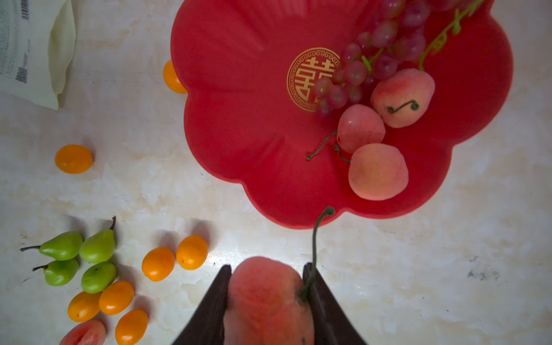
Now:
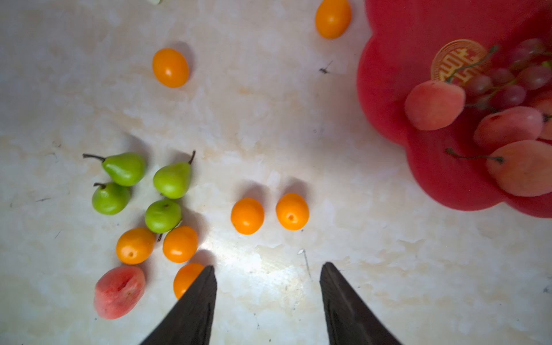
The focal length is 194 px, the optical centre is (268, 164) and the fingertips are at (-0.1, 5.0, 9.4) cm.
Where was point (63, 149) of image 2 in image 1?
[28, 238]
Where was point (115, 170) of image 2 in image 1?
[51, 252]
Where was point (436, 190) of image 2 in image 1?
[280, 216]
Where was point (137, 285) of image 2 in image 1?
[94, 336]
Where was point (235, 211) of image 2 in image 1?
[143, 264]
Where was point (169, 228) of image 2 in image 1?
[103, 287]
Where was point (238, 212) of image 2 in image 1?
[144, 265]
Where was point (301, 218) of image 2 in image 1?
[197, 258]
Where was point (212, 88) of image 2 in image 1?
[114, 162]
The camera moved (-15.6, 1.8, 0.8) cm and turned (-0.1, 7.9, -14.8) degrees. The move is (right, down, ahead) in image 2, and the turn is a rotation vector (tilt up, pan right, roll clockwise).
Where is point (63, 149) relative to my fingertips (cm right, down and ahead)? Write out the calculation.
In image 1: (28, 238)
Lens distortion: small
Corrected for the turn = (28, 238) rotated by (0.1, -7.9, 14.8) degrees = (-69, 172)
Parallax in x = -69 - 63 = -132 px
Pixels from centre = -69 - 268 = -337 px
Depth = (focal length * move right - pixels from centre * move ahead) / parallax = (194 * (-15.6) - (-337) * 0.8) / (-132) = (-3026.4 - (-269.6)) / (-132) = -2756.8 / (-132) = 20.9 cm
Right of the camera ≈ -22.2 cm
Down from the camera ≈ -1.5 cm
From the fingertips = (right, down, depth) - fingertips = (-22.2, -1.5, 20.9) - (-0.1, 5.0, 9.4) = (-22.1, -6.5, 11.5) cm
Would closing now pinch that exact spot? no
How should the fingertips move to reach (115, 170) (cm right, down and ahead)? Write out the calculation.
In image 1: (51, 252)
Lens distortion: small
Corrected for the turn = (51, 252) rotated by (0.1, -7.9, 14.8) degrees = (-41, 195)
Parallax in x = -41 - 115 = -156 px
Pixels from centre = -41 - 268 = -309 px
Depth = (focal length * move right - pixels from centre * move ahead) / parallax = (194 * (-15.6) - (-309) * 0.8) / (-156) = (-3026.4 - (-247.2)) / (-156) = -2779.2 / (-156) = 17.8 cm
Right of the camera = (x - centre x) * depth / focal length = (115 - 268) * 17.8 / 194 = -14.0 cm
Down from the camera = (y - centre y) * depth / focal length = (170 - 164) * 17.8 / 194 = 0.6 cm
From the fingertips = (right, down, depth) - fingertips = (-14.0, 0.6, 17.8) - (-0.1, 5.0, 9.4) = (-13.9, -4.4, 8.4) cm
Would closing now pinch that exact spot? no
